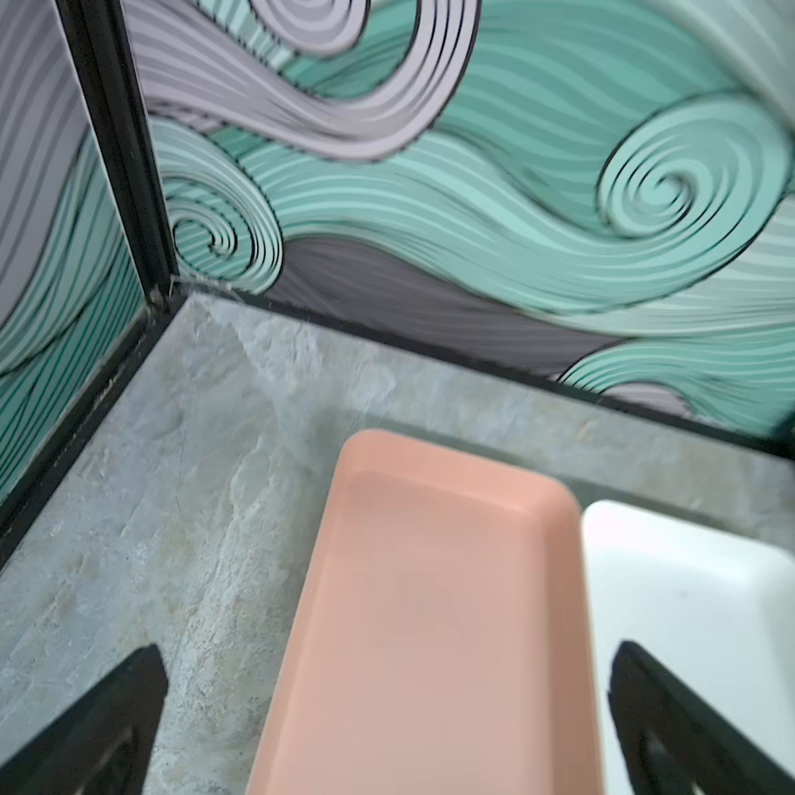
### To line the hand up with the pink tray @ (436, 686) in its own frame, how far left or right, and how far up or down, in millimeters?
33 millimeters right, 192 millimeters down

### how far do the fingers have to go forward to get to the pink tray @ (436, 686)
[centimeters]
11.7 centimeters

